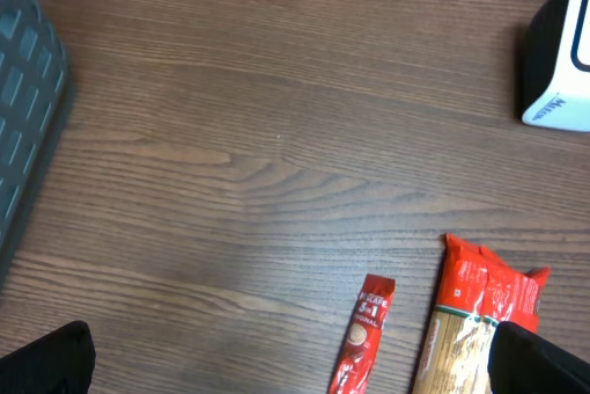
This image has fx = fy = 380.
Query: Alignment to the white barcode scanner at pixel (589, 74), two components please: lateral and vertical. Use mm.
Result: Adjust 261 millimeters right and 36 millimeters up.
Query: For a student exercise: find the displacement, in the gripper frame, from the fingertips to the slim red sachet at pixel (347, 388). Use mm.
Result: Roughly 50 millimeters right, 192 millimeters down and 139 millimeters forward.
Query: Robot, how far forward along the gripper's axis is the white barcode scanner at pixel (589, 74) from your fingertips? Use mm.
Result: The white barcode scanner at pixel (589, 74): 270 millimeters.
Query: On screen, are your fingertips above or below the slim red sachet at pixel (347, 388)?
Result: The fingertips appear above the slim red sachet at pixel (347, 388) in the picture.
